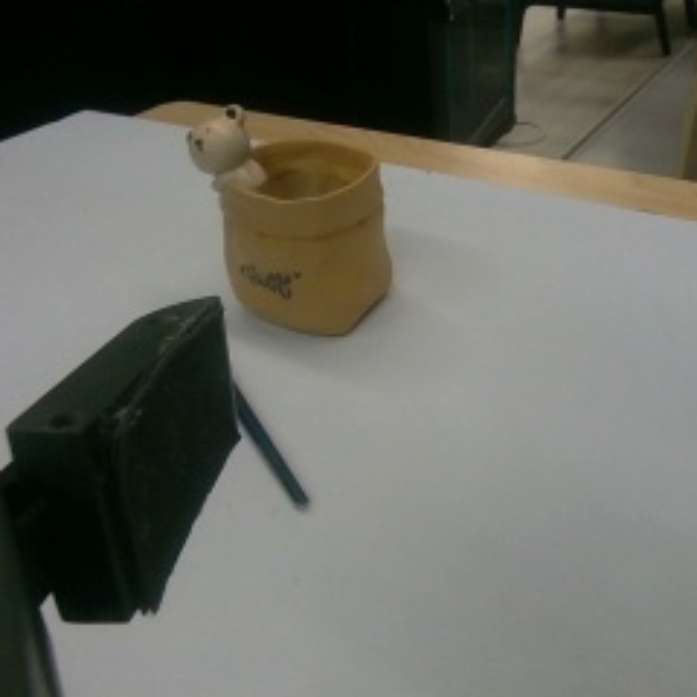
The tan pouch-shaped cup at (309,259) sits 29.1 cm from the camera.
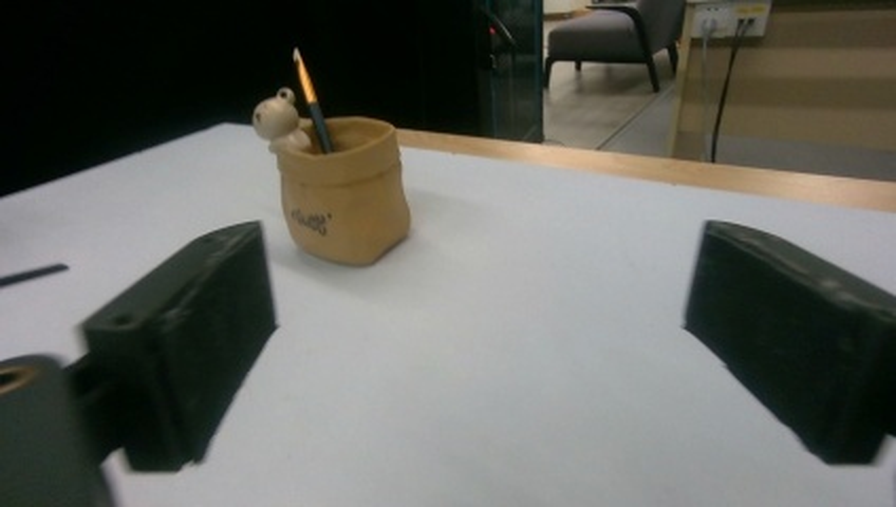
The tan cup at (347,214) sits 27.6 cm from the camera.
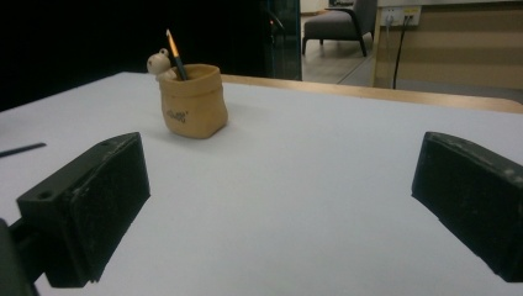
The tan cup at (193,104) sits 31.6 cm from the camera.
